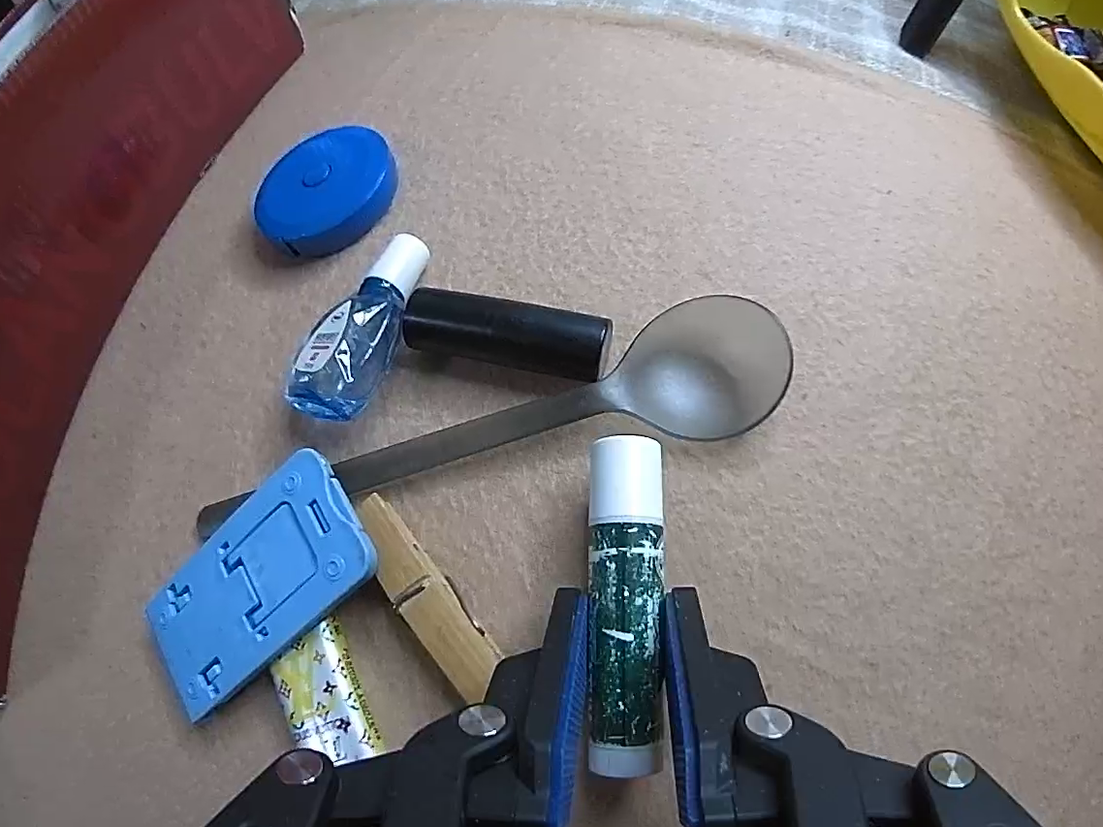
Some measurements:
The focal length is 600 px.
A curtain is lowered over the photo from its top edge. Which of the small blue bottle at (349, 349) or the blue clip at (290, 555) gets covered first?
=> the small blue bottle
To set a sponge in the opposite half of the image from the blue clip, should the robot put it in the left or right half?
=> right
If a hook dragged the blue clip horizontally until it reached the nearer side edge of the picture, would it move left or right?
=> left
If this image were a map with north pointing up, which of the blue clip or the small blue bottle at (349, 349) would lie further north?
=> the small blue bottle
